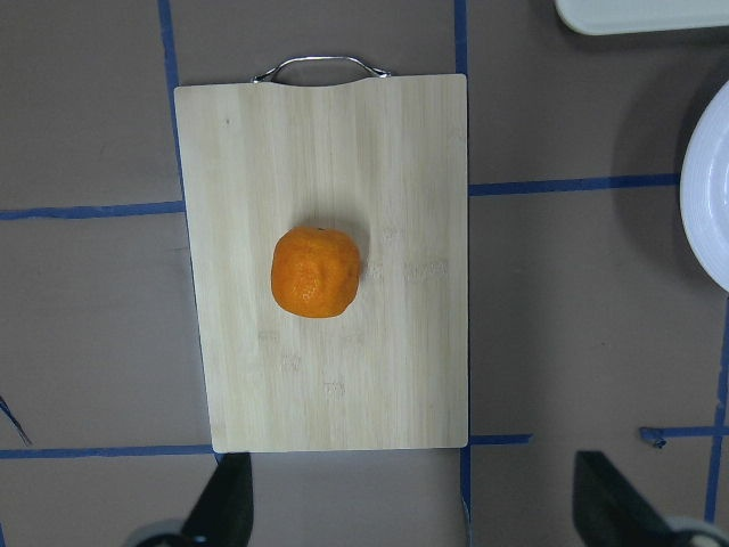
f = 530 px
the point at (368, 103) camera range (metres): 0.434
estimated depth of the point at (95, 178) (metres): 0.458
viewer distance to the point at (629, 377) (metres): 0.487
the point at (24, 29) depth value (metres): 0.433
less depth (the point at (204, 516) vs the point at (559, 394)): point at (204, 516)
distance between the point at (368, 103) and the point at (671, 156) (metres): 0.260
sensor-to-point at (671, 156) distance (metres): 0.444
